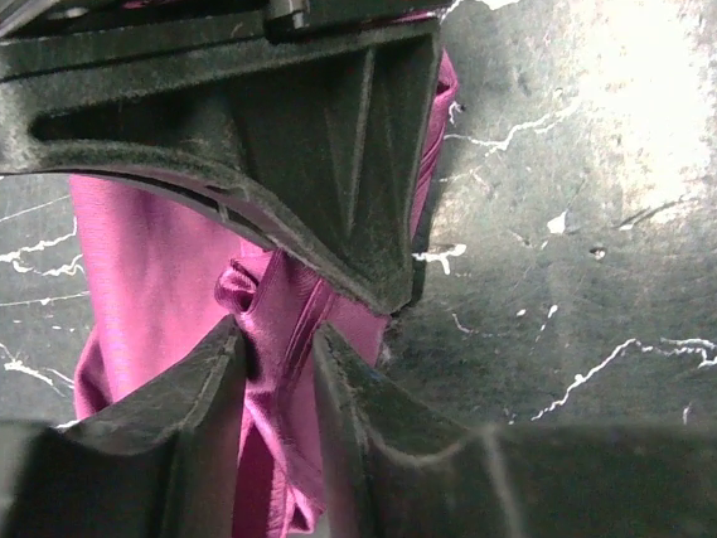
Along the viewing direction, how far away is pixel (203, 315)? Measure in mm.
187
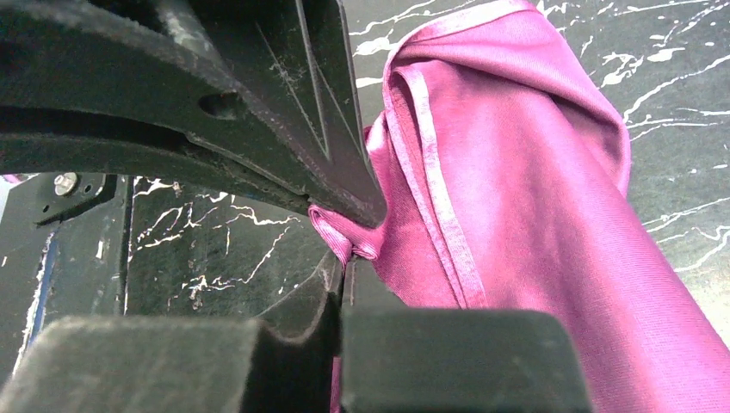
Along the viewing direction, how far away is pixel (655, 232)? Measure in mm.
140
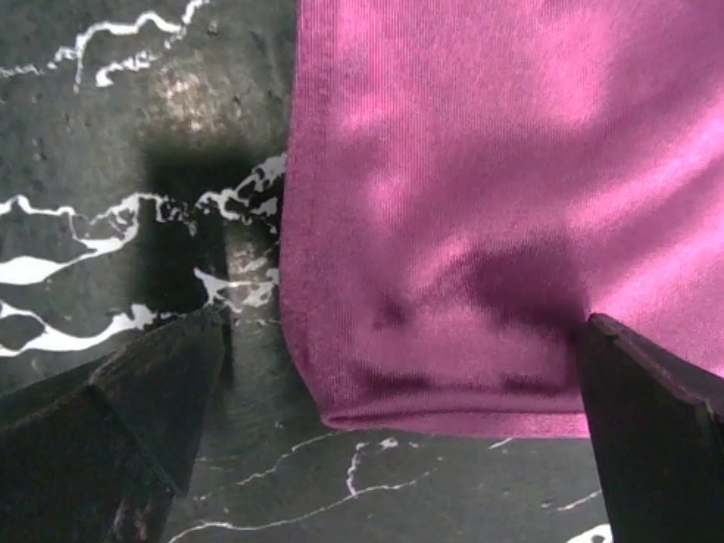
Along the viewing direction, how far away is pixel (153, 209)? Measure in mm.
150
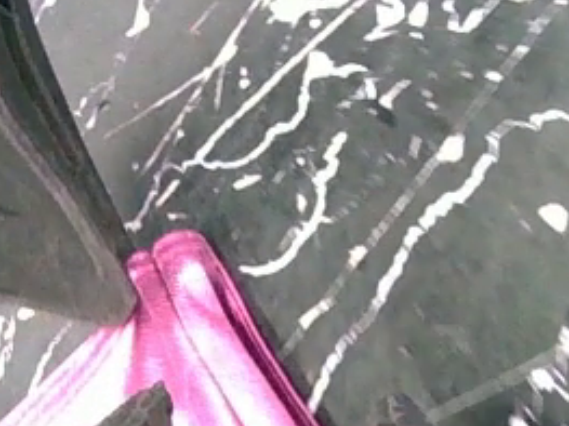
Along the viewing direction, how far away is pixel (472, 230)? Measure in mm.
193
